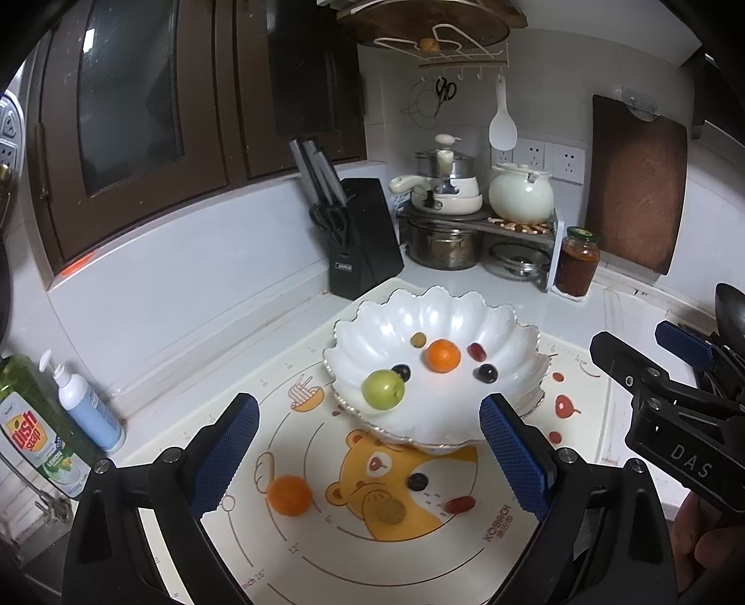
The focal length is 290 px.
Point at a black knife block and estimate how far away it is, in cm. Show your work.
Position in the image: (371, 259)
Endpoints: (364, 178), (366, 292)
Size in the image = sqrt((366 - 364)^2 + (292 - 178)^2) = 114 px
True size: about 22.5 cm
Distance = focal length * true size / size in the image = 290 * 22.5 / 114 = 57.2 cm
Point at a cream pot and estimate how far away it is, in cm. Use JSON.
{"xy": [521, 194], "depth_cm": 50.7}
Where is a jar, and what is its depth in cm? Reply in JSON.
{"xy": [580, 252], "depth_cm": 47.6}
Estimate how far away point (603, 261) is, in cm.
55.9
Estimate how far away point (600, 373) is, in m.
0.345
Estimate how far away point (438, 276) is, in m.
0.652
